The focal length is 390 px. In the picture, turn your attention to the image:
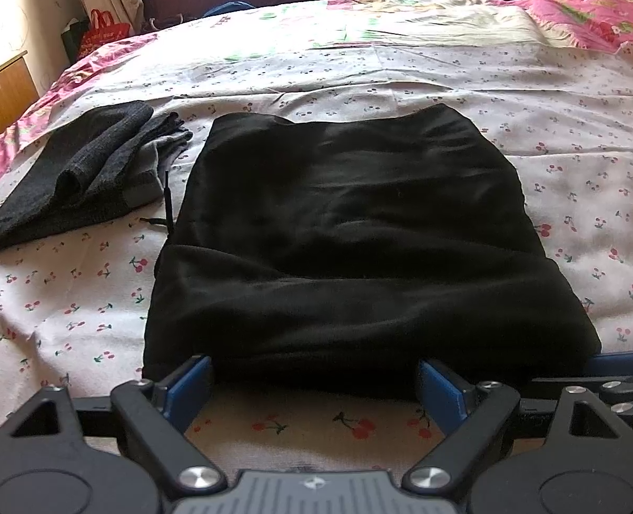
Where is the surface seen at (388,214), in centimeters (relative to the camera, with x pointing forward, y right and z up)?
(23.9, 4.4, 2.6)

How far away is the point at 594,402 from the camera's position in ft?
0.244

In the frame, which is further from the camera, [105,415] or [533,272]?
[533,272]

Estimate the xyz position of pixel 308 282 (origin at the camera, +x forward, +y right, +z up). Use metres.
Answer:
(0.187, -0.004, -0.012)

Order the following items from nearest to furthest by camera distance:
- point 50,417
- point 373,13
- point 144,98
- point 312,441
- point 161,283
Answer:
point 50,417 < point 312,441 < point 161,283 < point 144,98 < point 373,13

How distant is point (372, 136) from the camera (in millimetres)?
296

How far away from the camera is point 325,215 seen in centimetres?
23.0

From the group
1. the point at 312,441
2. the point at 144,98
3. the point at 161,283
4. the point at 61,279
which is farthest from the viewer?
the point at 144,98

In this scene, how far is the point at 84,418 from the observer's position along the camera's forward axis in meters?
0.081

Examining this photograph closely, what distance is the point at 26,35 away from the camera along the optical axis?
1510 mm

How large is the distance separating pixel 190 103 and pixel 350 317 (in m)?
0.439

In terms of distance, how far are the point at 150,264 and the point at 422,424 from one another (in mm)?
227

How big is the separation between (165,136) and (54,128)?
30.3 cm

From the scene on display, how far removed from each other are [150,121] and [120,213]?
0.438 feet

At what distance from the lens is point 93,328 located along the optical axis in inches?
8.93

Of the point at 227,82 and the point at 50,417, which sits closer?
the point at 50,417

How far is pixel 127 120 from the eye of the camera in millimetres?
392

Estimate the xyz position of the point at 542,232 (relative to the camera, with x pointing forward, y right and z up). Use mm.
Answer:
(269, 175, 20)

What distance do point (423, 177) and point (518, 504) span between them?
238mm

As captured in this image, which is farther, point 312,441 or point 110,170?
point 110,170

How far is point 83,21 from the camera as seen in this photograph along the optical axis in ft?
5.952

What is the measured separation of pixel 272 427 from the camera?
0.506 feet

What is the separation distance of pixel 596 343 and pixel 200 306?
7.74 inches
